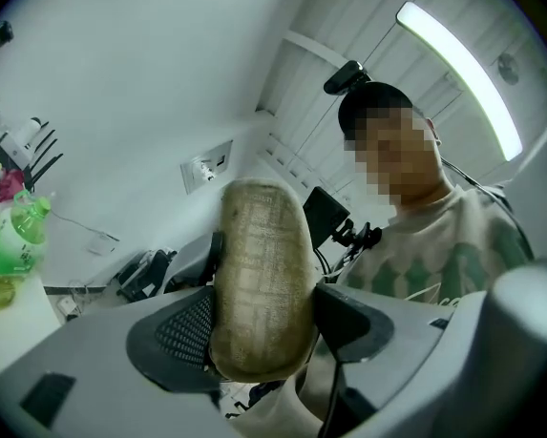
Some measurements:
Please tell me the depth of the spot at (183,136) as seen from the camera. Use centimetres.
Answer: ~96.6cm
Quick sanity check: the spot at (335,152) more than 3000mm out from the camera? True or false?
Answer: false
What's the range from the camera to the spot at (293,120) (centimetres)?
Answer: ~153.7cm
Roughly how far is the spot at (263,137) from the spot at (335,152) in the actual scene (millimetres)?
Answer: ~949mm
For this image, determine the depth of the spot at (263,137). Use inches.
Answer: ~70.7in
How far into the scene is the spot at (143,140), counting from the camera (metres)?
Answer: ~0.693m
